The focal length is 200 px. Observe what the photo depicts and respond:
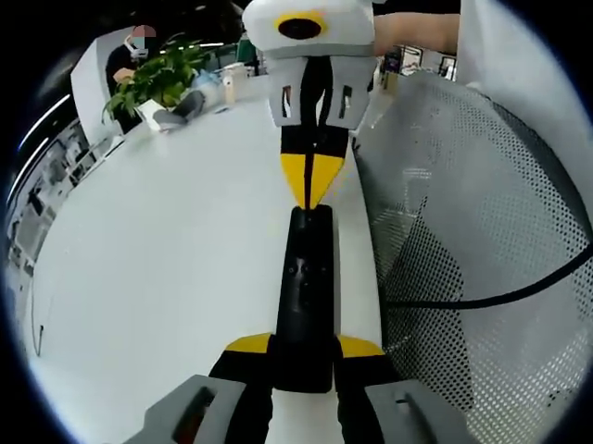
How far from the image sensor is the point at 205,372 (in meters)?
0.10

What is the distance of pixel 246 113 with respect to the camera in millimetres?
402

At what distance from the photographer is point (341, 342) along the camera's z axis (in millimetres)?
92

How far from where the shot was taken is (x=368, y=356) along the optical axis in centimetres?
7.7

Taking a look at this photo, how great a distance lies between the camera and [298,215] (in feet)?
0.49

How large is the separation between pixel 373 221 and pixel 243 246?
0.14m

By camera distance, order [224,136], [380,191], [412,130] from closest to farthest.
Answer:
[412,130] < [380,191] < [224,136]

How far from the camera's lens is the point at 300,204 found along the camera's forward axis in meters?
0.15

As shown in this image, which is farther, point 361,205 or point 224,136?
point 224,136

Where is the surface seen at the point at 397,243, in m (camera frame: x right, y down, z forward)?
(0.091, 0.005, 0.186)

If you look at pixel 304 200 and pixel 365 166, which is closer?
pixel 304 200

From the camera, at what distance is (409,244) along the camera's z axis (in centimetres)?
17.4

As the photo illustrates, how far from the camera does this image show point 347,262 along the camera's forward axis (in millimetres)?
159

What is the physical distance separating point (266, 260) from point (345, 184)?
0.13 metres

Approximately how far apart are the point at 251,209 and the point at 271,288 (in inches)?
3.53

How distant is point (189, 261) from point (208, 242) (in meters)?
0.03

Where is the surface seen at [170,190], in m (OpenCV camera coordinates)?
(-0.198, -0.071, 0.227)

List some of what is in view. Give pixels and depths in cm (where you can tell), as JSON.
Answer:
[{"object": "white table", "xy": [157, 268], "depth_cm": 15.5}, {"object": "remote control", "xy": [306, 296], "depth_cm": 11.8}, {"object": "potted plant", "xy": [154, 83]}, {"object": "closed point", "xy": [311, 185], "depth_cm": 14.0}]
